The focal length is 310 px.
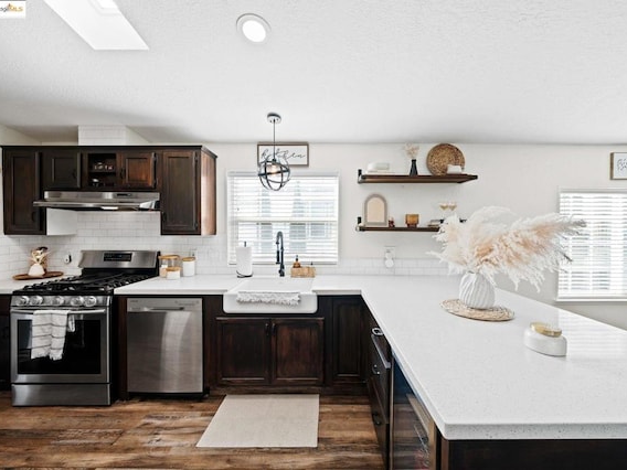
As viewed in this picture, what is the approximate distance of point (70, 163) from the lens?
3126 mm

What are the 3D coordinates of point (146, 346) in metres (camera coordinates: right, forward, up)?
(-1.44, 2.72, -0.97)

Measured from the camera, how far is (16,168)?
3.16 m

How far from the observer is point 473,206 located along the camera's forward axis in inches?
134

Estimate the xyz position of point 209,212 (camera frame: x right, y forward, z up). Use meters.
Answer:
(-1.10, 3.32, 0.24)

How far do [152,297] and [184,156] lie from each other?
138 cm

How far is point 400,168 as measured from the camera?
3.43 metres

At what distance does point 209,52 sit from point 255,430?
267 cm

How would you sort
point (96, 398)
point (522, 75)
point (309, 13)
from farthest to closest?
point (96, 398) > point (522, 75) > point (309, 13)

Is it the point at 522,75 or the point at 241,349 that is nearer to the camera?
the point at 522,75

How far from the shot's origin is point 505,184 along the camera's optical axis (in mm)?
3370

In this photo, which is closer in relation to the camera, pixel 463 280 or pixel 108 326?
pixel 463 280

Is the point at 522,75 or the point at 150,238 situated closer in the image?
the point at 522,75

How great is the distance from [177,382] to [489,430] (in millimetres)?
2646

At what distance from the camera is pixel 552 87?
7.44 ft

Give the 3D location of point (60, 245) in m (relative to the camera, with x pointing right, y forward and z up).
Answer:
(-2.78, 3.50, -0.12)

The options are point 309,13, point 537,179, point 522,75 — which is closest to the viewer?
point 309,13

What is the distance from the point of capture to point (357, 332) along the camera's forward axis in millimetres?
2735

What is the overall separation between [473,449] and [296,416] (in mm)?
1881

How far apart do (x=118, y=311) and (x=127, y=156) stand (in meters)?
1.49

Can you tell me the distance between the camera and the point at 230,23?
1855 mm

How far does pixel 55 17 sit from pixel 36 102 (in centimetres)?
118

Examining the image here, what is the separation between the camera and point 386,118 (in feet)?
9.25
